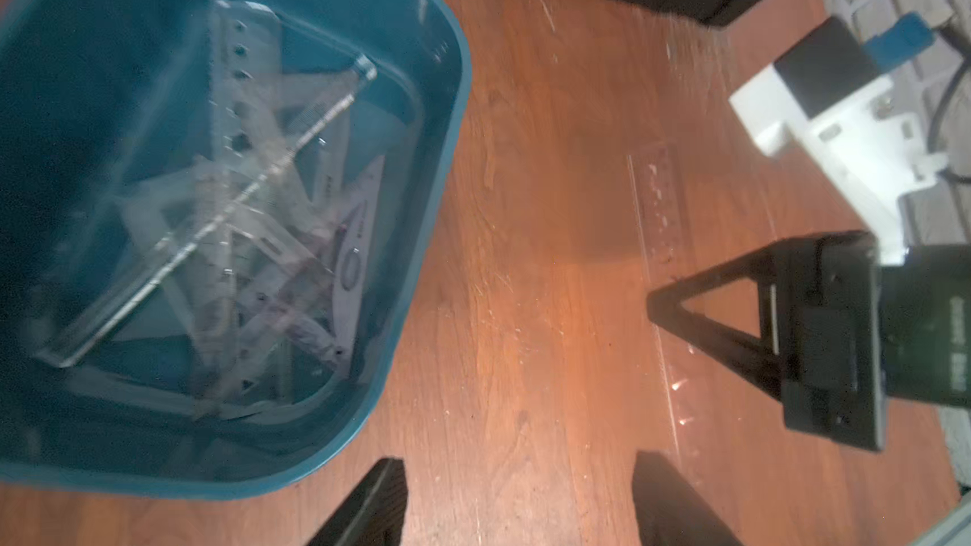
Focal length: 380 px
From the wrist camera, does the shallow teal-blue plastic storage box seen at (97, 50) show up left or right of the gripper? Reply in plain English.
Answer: In the photo, the shallow teal-blue plastic storage box seen at (97, 50) is found to the left of the gripper.
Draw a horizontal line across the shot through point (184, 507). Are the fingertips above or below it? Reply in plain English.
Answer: The fingertips appear above point (184, 507) in the shot.
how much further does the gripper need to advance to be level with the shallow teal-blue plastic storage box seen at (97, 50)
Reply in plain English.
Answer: The shallow teal-blue plastic storage box seen at (97, 50) lies ahead of the gripper tips, along the gripper axis, by 0.127 metres.
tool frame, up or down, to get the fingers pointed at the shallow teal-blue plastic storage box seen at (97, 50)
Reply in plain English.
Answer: To aim directly at the shallow teal-blue plastic storage box seen at (97, 50), the end effector must shift, in its own frame, up.
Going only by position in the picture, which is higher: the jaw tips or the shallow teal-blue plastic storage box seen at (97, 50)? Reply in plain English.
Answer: The shallow teal-blue plastic storage box seen at (97, 50) is higher in the picture.
